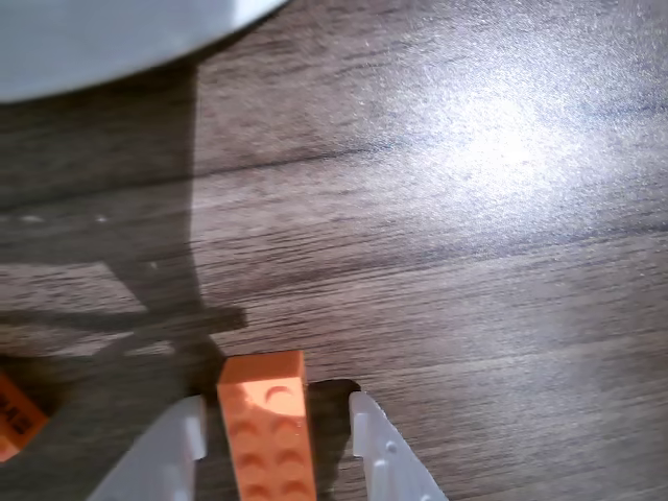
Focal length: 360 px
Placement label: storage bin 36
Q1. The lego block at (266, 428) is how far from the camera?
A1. around 8.0 centimeters

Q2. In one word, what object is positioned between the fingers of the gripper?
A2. Brick

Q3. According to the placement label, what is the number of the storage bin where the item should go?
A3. The item should go in storage bin 36.

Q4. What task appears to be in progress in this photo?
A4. Picking up a toy brick

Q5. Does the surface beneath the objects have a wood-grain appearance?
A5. Yes, the surface has a wood-grain appearance.

